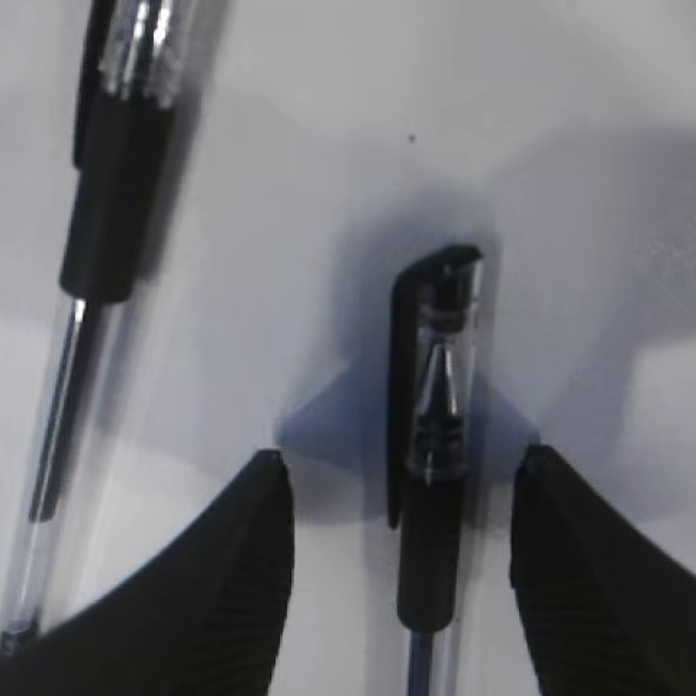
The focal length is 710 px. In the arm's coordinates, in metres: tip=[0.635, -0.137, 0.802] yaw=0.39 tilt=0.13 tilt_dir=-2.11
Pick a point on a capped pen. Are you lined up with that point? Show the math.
Capped pen: pixel (435, 435)
Where the gripper would land: (397, 469)
Offset right in the picture ≈ 0.006 m
Offset up in the picture ≈ 0.012 m
Picture right, in the arm's axes = (cos(yaw), sin(yaw)) = (cos(0.39), sin(0.39)) = (0.925, 0.380)
Picture up, in the arm's axes = (-sin(yaw), cos(yaw)) = (-0.380, 0.925)
Move = offset right × picture right + offset up × picture up = 0.006 × (0.925, 0.380) + 0.012 × (-0.380, 0.925) = (0.001, 0.013) m
Goal = tip + move = (0.635, -0.137) + (0.001, 0.013) = (0.636, -0.124) m
Length of the move = √(0.001² + 0.013²) = 0.013 m
Lined up (within 0.02 m)? 0.013 < 0.02, so yes
